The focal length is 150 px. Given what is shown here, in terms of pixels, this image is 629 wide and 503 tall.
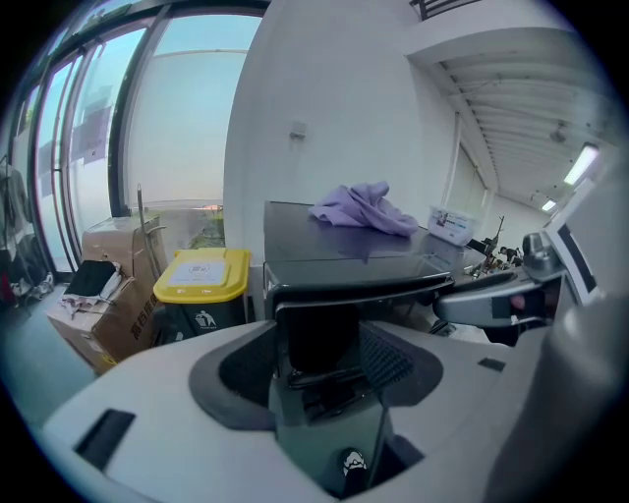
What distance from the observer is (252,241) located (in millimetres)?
835

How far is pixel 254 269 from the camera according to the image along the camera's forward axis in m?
0.724

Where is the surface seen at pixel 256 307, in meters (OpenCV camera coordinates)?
(-0.399, 0.387, 0.893)

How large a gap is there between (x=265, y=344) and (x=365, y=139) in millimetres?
1174

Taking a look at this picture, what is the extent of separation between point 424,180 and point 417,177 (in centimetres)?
13.9

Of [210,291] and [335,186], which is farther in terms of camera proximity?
[335,186]

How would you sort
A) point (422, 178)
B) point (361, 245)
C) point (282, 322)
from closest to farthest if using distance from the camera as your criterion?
point (282, 322), point (361, 245), point (422, 178)

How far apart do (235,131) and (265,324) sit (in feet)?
2.867

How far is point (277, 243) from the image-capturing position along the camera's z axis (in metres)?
0.135

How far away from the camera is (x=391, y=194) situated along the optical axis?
1.122 meters

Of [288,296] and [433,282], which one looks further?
[433,282]

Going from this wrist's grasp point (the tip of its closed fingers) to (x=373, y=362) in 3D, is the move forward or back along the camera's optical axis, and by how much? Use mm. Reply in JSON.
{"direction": "back", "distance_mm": 40}

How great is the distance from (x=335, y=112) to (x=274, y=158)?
1.590 feet

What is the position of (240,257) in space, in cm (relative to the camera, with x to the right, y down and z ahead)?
(-37.3, 4.2, 67.3)

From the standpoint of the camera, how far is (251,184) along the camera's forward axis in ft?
2.356

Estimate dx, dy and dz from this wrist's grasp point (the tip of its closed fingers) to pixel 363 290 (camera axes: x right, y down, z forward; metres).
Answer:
(0.029, -0.021, 0.003)

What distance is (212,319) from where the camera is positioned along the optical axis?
1.637 feet

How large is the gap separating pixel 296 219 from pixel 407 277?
16.7cm

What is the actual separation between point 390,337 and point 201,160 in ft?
3.848

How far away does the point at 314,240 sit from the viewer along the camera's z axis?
0.152m

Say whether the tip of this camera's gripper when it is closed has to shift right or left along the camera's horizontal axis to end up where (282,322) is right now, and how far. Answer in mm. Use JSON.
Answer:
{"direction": "left", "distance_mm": 30}

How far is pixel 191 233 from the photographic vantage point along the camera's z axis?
2.998 feet

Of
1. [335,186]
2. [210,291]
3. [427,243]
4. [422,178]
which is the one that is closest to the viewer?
[427,243]

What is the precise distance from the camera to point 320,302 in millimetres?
96

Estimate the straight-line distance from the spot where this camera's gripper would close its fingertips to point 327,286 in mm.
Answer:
24

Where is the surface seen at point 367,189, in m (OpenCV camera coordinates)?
(0.101, -0.121, 0.277)
